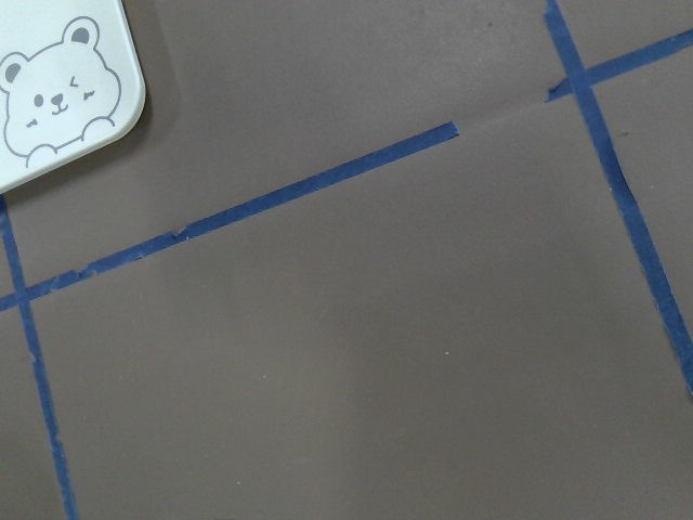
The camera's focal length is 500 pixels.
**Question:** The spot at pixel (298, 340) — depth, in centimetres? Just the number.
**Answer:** 31.5

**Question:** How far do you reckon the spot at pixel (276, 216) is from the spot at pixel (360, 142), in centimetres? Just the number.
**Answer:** 7.1

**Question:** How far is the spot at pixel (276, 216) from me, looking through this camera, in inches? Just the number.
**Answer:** 12.7

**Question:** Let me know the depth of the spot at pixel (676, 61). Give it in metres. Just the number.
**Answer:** 0.274

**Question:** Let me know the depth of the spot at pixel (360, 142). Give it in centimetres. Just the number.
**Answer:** 31.3

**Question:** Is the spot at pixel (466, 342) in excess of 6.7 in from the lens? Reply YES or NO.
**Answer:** YES

